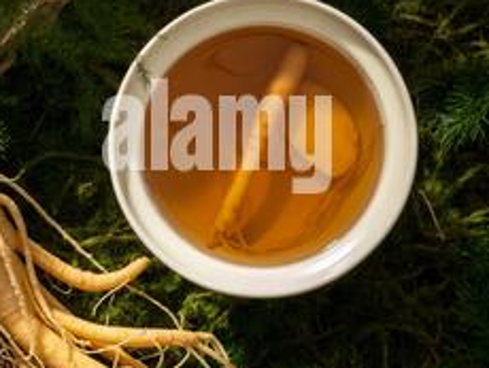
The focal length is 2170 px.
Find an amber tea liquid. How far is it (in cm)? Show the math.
Location: (268, 188)
Edge pixels: (256, 264), (288, 30)
Size in pixels = √((288 - 256)² + (264 - 30)²) = 236 px
Actual size ≈ 9.0 cm
Distance from the camera = focal length · actual size / size in pixels = 2170 · 9.0 / 236 = 82.8 cm
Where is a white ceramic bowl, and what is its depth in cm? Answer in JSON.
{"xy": [385, 181], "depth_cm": 80.2}
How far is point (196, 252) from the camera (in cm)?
80.8
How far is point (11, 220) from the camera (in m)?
0.860
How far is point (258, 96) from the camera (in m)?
0.827
